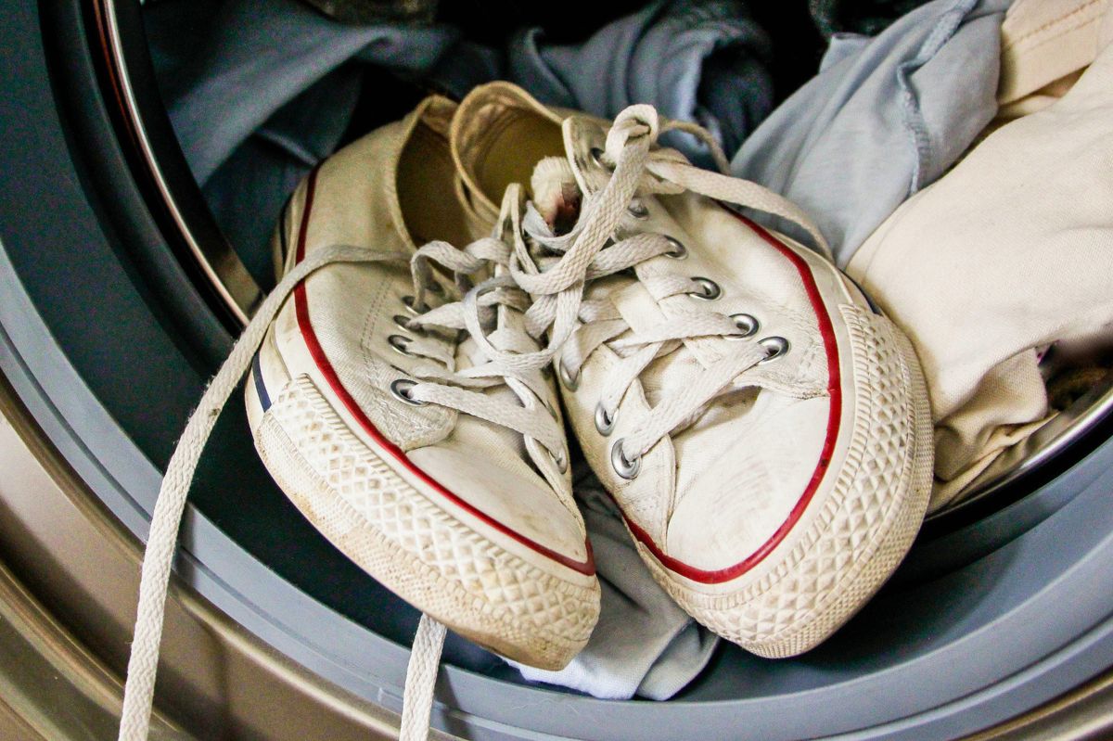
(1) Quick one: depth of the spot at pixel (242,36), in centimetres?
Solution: From the viewpoint of this photo, the spot at pixel (242,36) is 50.5 cm away.
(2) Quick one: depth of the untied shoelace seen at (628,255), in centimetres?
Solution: From the viewpoint of this photo, the untied shoelace seen at (628,255) is 41.7 cm away.
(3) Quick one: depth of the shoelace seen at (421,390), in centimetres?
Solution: From the viewpoint of this photo, the shoelace seen at (421,390) is 38.5 cm away.
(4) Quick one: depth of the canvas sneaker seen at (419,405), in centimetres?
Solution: From the viewpoint of this photo, the canvas sneaker seen at (419,405) is 38.3 cm away.
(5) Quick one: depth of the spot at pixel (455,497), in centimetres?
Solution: From the viewpoint of this photo, the spot at pixel (455,497) is 33.9 cm away.
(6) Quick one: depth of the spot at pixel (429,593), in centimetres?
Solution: From the viewpoint of this photo, the spot at pixel (429,593) is 32.7 cm away.
